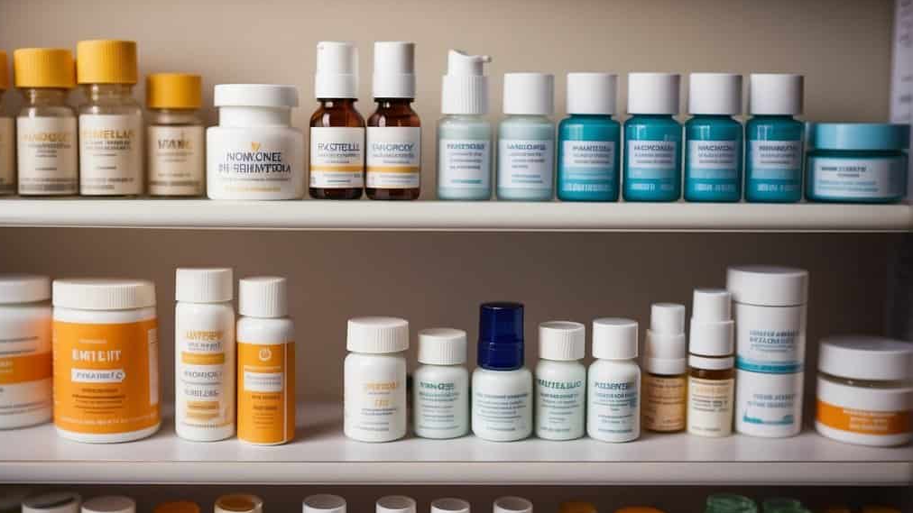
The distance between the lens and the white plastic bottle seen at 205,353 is 1074 mm.
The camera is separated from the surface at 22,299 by 1105 mm.
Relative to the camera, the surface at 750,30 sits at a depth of 1173 mm.
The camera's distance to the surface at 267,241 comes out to 1202 mm.
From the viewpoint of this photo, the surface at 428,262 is 1203 mm away.
